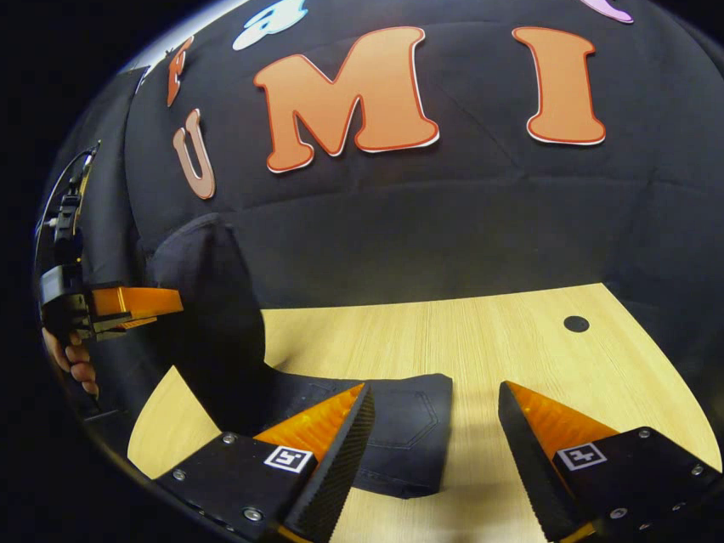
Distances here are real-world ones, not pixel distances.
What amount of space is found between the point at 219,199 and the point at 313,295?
0.39m

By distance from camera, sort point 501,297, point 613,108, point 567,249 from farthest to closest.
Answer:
point 501,297 → point 567,249 → point 613,108

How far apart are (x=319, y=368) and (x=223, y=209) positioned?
1.642 ft

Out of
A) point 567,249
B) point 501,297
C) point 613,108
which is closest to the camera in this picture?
point 613,108

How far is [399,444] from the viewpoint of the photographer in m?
0.28

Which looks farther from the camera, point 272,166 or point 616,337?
point 272,166

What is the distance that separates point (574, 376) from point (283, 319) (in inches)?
26.90

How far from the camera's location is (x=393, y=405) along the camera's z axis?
1.144 ft

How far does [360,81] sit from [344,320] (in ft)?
1.89

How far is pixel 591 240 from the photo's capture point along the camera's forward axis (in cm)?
42.7

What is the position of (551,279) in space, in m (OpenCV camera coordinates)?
(0.433, 0.019, 0.518)

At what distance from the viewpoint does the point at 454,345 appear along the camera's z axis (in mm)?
471

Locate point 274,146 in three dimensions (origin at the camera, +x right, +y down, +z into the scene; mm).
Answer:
(-196, -285, 492)

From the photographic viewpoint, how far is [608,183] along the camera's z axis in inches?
13.40

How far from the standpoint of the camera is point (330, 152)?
47.1 cm

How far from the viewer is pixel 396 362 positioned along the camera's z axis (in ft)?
1.54

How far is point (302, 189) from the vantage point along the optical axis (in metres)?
0.54

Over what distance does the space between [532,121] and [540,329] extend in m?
0.45

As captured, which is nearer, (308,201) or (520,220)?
(520,220)

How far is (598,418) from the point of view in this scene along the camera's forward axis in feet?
0.71

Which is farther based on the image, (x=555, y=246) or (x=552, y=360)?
(x=555, y=246)

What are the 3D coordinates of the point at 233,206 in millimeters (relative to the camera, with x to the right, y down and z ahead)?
(-336, -182, 621)

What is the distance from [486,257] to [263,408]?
55.3 cm
